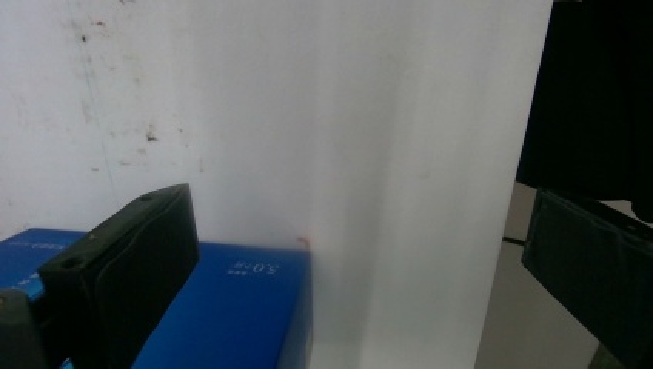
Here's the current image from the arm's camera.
Tell me how far into the scene point (550, 85) sits, measured from the camera. Measure in inches. Tell me briefly.
Around 12.4 inches.
I need to know: is point (167, 329) nearer the camera than point (593, 254) is? True or false?
false
is the blue box near (230, 306) behind point (606, 148) depth-wise
True or false?
false
Range to point (83, 48)? Measure in inches. Tell me briefly.
Somewhere near 8.9 inches.
How far back from the lens is point (77, 20)? Measure in inches. Tell me briefly.
Approximately 8.6 inches.
Range to point (448, 51)? Measure in inches. Tell me briefly.
Somewhere near 8.0 inches.
Estimate the real-world distance between the blue box near (230, 306) and point (550, 85). Measure in inches. Tell me briefly.
roughly 13.3 inches
